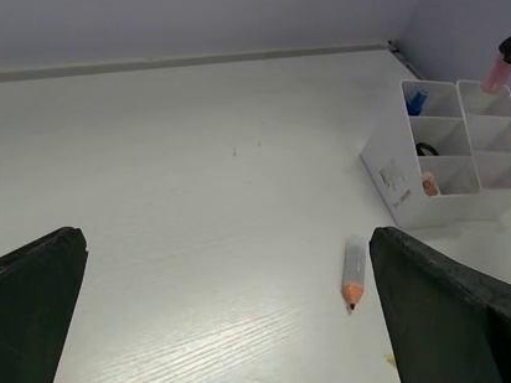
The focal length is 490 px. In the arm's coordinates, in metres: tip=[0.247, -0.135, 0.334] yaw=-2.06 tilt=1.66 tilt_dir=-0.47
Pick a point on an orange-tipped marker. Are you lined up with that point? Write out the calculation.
Orange-tipped marker: pixel (354, 280)
Where the gripper would land if it went straight down: below the image
Offset right in the image ≈ 0.218 m
Offset up in the image ≈ 0.214 m
Image right, in the arm's axes = (cos(yaw), sin(yaw)) = (cos(-2.06), sin(-2.06)) = (-0.470, -0.883)
Image up, in the arm's axes = (-sin(yaw), cos(yaw)) = (0.883, -0.470)
Move = offset right * image right + offset up * image up = 0.218 * (-0.470, -0.883) + 0.214 * (0.883, -0.470) = (0.087, -0.293) m
Target = tip + move = (0.247, -0.135) + (0.087, -0.293) = (0.334, -0.428) m
Length of the move = sqrt(0.087^2 + (-0.293)^2) = 0.306 m
Lined up (within 0.02 m)? 0.306 >= 0.02, so no
